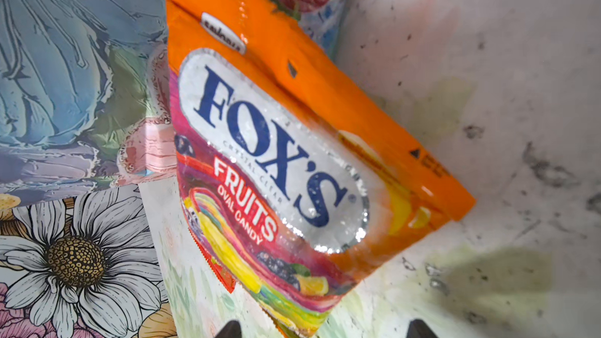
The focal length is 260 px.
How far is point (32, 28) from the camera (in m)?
0.143
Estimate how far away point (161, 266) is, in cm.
53.2
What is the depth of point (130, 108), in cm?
18.0
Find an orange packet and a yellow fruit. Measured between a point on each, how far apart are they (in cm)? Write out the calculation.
Orange packet: pixel (312, 189), depth: about 8.5 cm
Yellow fruit: pixel (314, 285), depth: about 10.2 cm
Gap across the image: about 3.5 cm
Depth gap = 10.2 - 8.5 = 1.7 cm
Straight-line distance = sqrt(gap across the image^2 + depth gap^2) = sqrt(3.5^2 + 1.7^2) = 3.9 cm
